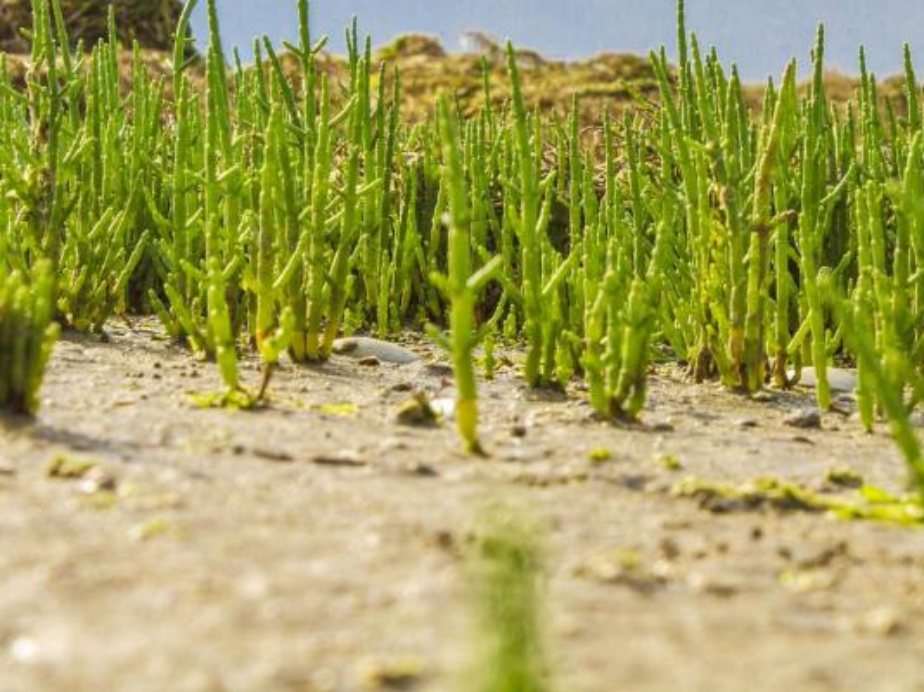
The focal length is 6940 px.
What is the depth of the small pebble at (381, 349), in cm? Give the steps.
Opposite edges: (333, 344), (419, 357)
Physical span ≈ 3.4 cm
Span in the image = √((419 - 333)² + (357 - 344)²) = 87 px
Depth = focal length × physical span / span in the image = 6940 × 3.4 / 87 = 271.2 cm
